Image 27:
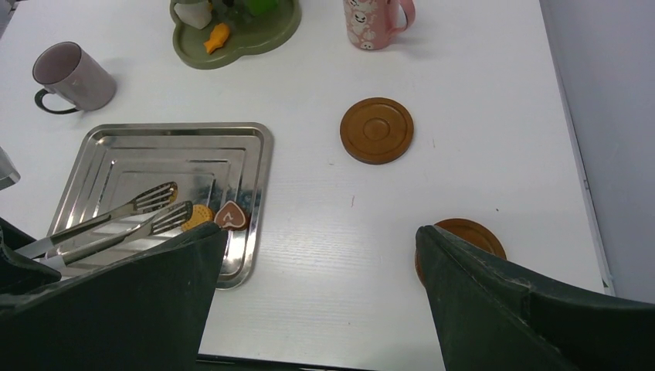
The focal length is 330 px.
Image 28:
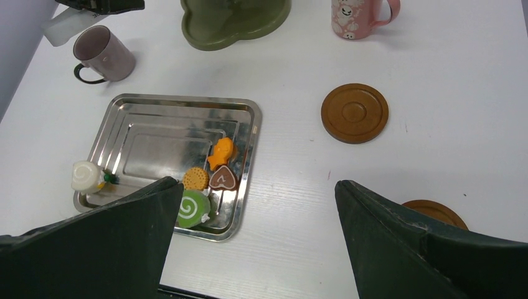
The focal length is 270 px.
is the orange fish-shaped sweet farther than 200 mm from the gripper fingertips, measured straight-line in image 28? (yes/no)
Yes.
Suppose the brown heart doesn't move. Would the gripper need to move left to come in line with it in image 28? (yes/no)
Yes.
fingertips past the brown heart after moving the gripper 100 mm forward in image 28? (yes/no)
No.
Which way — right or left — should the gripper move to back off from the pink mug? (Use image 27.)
Left.
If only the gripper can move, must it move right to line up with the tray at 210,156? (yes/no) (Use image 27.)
No.
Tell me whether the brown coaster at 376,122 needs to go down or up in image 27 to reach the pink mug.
Up.
